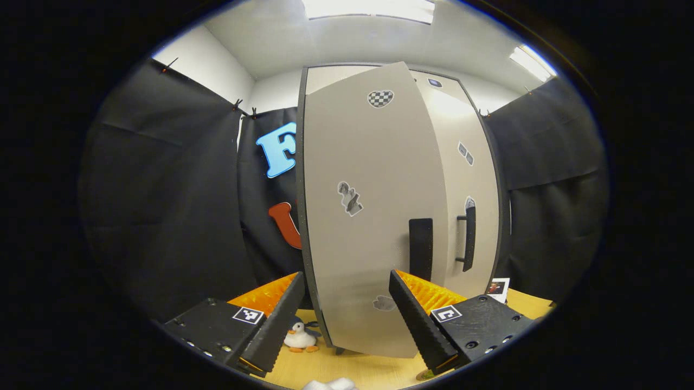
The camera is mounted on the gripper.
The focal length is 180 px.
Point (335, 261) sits 0.293 m from the camera.
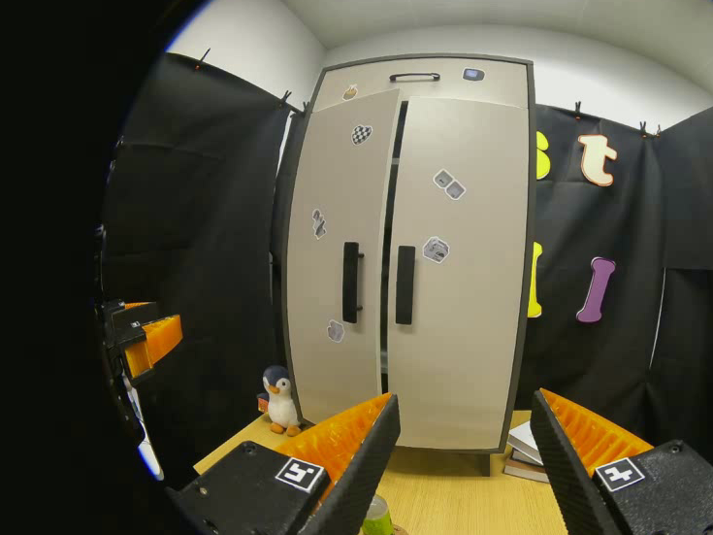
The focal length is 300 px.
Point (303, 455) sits 0.088 m from the camera.
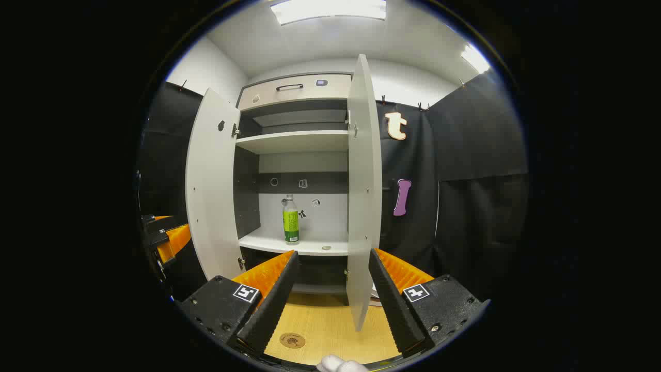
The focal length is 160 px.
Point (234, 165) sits 0.543 m from the camera.
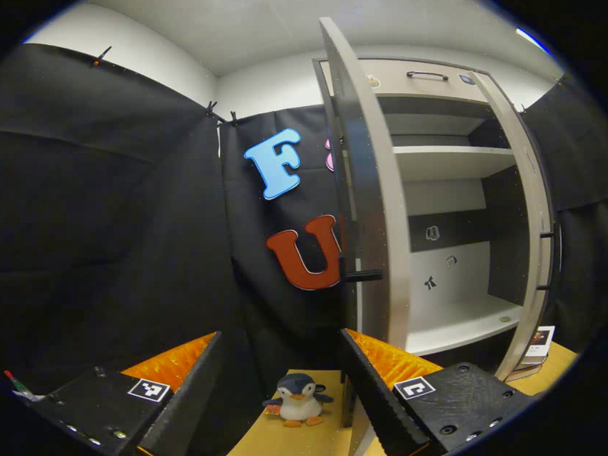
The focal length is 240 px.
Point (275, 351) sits 0.935 m from the camera.
